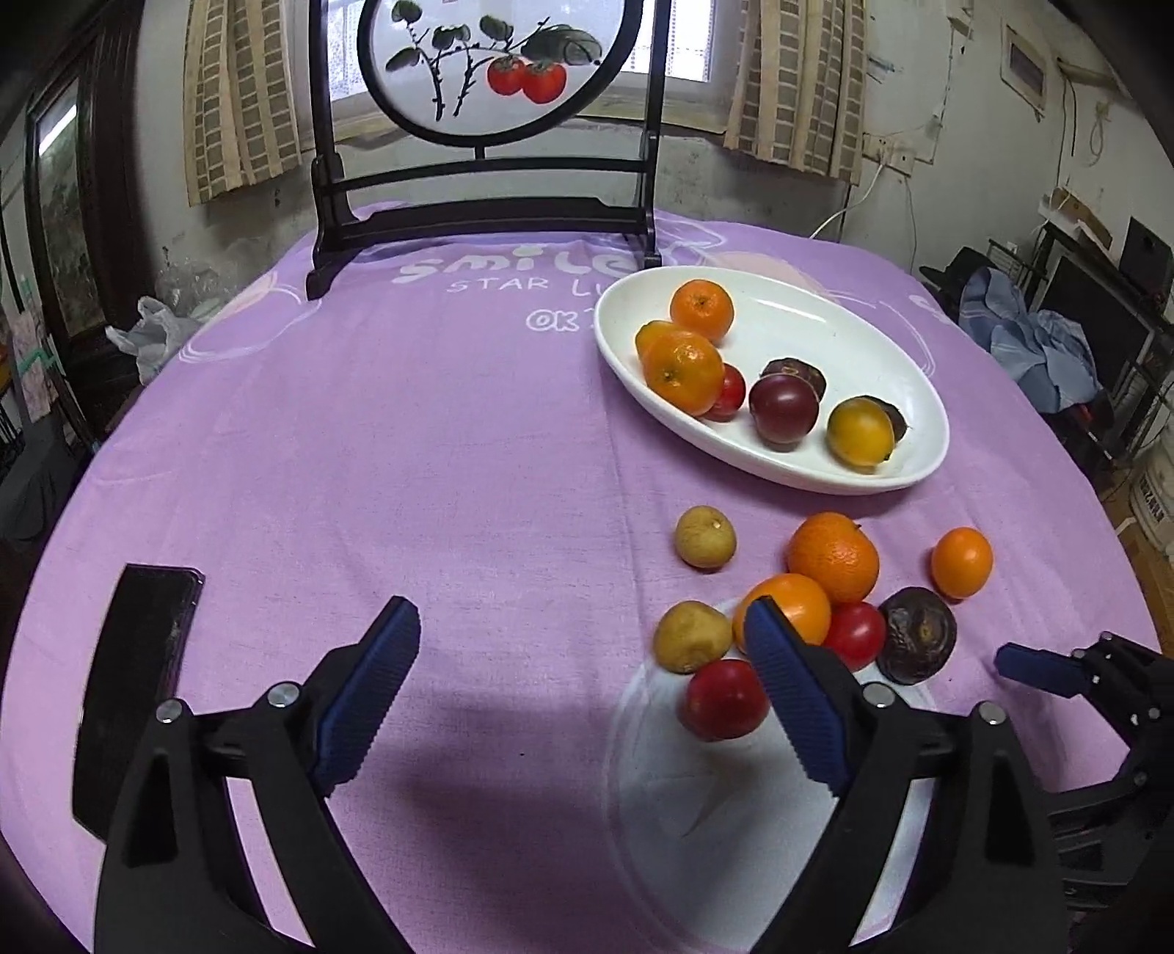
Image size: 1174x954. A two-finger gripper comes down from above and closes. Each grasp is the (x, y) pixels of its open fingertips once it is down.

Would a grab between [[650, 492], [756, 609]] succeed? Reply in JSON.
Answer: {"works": false, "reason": "blocked"}

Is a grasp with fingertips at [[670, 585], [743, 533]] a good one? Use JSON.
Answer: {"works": true}

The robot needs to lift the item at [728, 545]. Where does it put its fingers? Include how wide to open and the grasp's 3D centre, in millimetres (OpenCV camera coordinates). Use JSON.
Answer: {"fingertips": [[674, 512], [735, 580]], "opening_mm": 43, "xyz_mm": [54, 28, 192]}

